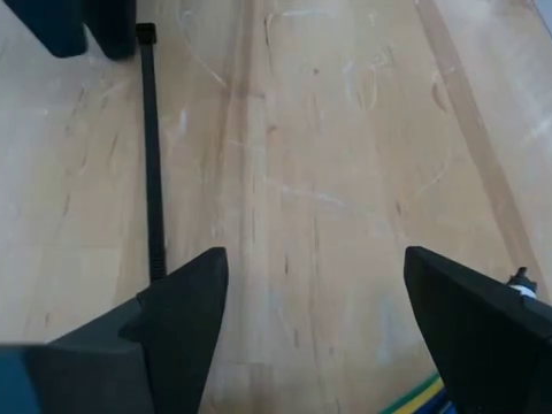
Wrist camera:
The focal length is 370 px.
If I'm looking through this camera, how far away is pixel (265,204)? approx. 12.8 cm
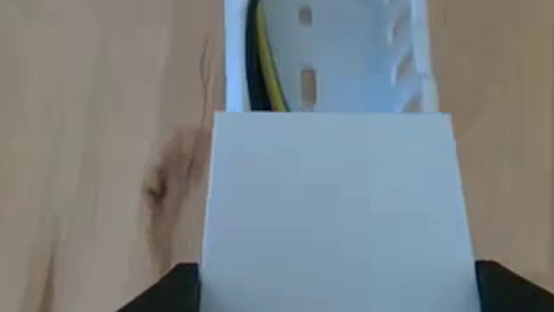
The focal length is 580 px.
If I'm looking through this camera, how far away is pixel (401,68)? approx. 18.2 cm
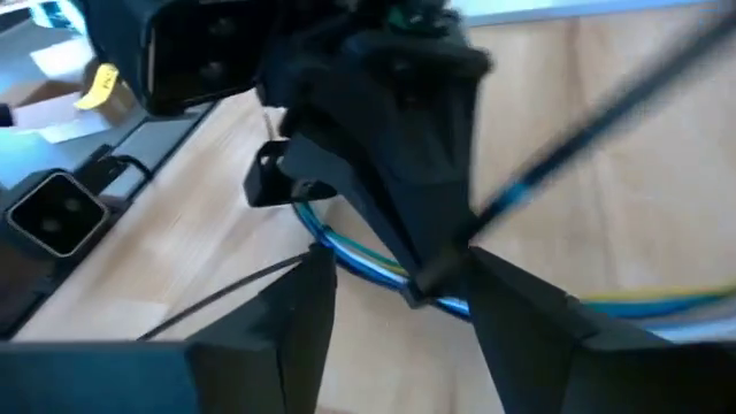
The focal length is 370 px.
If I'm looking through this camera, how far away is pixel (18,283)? approx. 24.6 cm
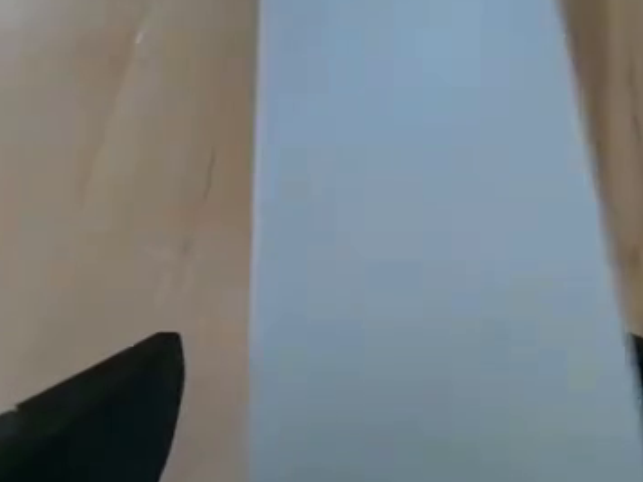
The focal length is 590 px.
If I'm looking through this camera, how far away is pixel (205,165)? approx. 14.4 cm
